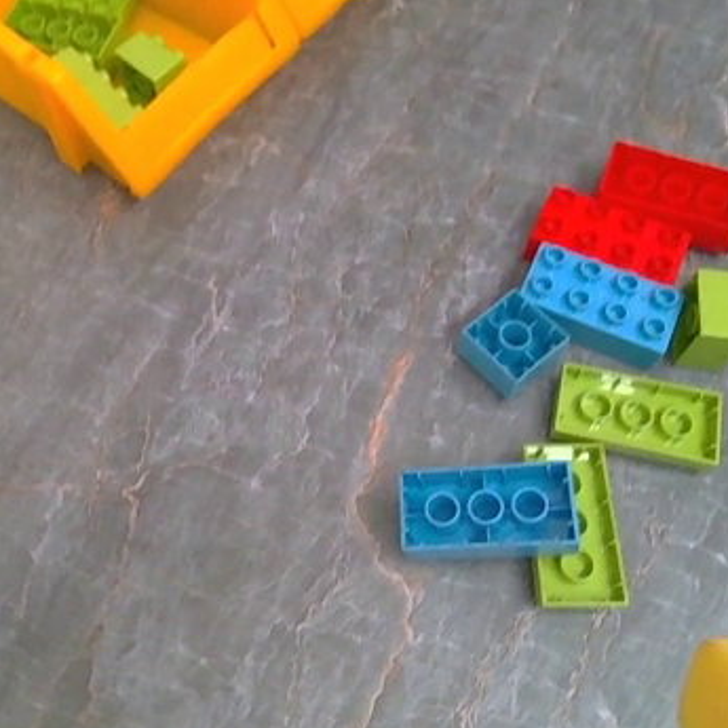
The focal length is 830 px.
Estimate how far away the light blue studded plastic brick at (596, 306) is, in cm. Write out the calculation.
Actual size ≈ 6.3 cm
Edge pixels: (525, 279), (671, 334)
Size in the image = √((671 − 525)² + (334 − 279)²) = 156 px
Distance from the camera = focal length × actual size / size in the image = 830 × 6.3 / 156 = 33.5 cm
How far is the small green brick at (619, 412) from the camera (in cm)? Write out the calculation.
Actual size ≈ 6.5 cm
Edge pixels: (557, 399), (720, 433)
Size in the image = √((720 − 557)² + (433 − 399)²) = 167 px
Distance from the camera = focal length × actual size / size in the image = 830 × 6.5 / 167 = 32.3 cm
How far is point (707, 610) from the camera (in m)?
0.315
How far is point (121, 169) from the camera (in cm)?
38.0
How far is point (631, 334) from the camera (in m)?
0.346
